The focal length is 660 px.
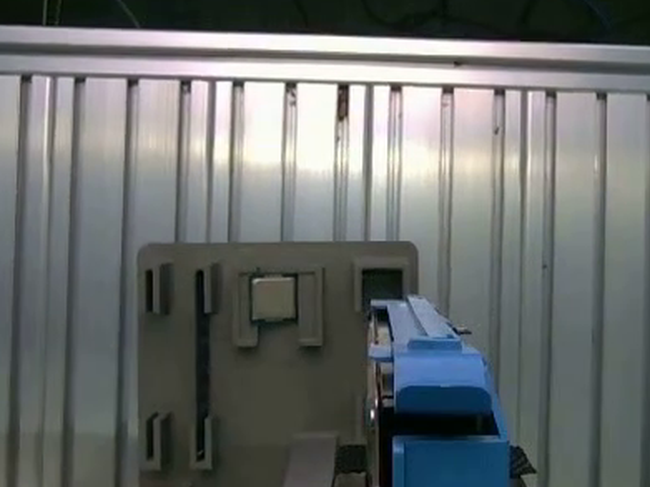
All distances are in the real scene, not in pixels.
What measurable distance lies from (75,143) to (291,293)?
200 mm

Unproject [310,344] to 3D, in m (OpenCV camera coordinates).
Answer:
(-0.010, 0.073, 0.486)

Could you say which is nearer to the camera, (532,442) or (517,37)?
(532,442)

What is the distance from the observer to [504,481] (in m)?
0.113

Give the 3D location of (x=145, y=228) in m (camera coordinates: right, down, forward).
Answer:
(-0.134, -0.012, 0.509)

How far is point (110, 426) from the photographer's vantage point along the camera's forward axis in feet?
1.680

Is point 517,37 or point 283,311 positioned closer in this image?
point 283,311

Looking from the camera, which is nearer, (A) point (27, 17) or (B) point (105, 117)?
(B) point (105, 117)

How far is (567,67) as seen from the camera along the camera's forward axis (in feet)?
1.607

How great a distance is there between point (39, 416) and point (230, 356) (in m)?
0.152

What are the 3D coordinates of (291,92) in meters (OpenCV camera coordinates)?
(-0.025, -0.116, 0.507)

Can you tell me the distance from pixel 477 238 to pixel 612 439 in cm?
18.6

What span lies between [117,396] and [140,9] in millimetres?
1056

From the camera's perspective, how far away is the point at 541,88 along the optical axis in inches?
19.43

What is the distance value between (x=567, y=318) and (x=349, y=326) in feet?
0.547

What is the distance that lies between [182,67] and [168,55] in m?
0.015

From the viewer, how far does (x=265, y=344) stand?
49.6 cm

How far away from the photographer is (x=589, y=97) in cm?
49.1

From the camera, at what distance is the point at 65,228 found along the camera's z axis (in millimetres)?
513

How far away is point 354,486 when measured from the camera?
0.133 m

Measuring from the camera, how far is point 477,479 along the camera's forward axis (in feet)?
0.373
